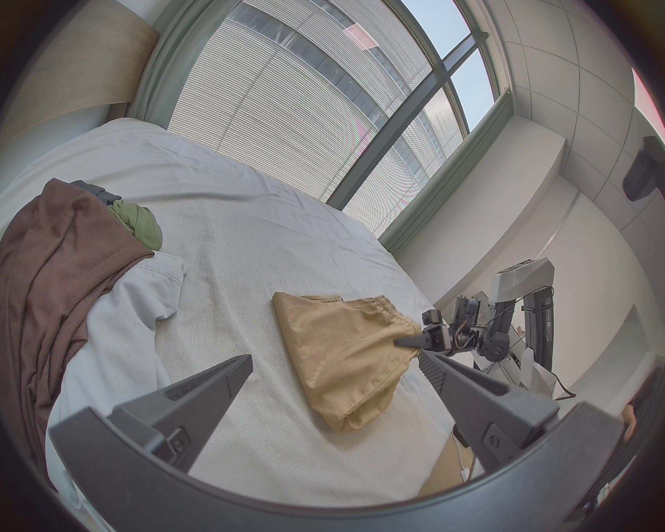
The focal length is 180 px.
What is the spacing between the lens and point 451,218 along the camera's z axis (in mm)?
1779

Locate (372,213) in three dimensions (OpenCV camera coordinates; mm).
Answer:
(405, -528, 1740)

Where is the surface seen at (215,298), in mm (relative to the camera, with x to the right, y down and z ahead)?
(-191, 52, 260)

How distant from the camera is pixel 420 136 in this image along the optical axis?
4.336ft

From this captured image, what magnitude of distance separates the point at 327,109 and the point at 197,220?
117.5 centimetres

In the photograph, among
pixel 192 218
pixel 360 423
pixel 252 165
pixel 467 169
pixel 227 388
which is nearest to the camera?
pixel 227 388

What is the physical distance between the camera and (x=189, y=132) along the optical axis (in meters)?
0.699

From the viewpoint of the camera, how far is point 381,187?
5.118 feet

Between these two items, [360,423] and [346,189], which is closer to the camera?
[360,423]

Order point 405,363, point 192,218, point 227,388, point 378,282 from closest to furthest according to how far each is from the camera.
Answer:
point 227,388
point 405,363
point 192,218
point 378,282

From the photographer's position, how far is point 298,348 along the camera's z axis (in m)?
0.269

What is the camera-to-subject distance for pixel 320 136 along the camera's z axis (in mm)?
1093

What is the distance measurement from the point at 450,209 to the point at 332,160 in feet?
4.830

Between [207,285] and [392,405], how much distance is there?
16.71 inches

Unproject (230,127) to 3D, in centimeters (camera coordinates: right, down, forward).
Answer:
(-60.2, -82.3, 80.8)

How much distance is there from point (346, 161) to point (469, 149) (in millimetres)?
1421

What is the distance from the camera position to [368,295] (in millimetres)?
597

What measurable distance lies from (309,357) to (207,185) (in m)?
0.577

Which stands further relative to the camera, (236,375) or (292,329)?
(292,329)

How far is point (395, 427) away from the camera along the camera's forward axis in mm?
263

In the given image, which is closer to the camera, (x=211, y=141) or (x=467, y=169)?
(x=211, y=141)

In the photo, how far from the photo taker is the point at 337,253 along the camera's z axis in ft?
2.385

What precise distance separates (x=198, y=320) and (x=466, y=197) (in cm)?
243.2
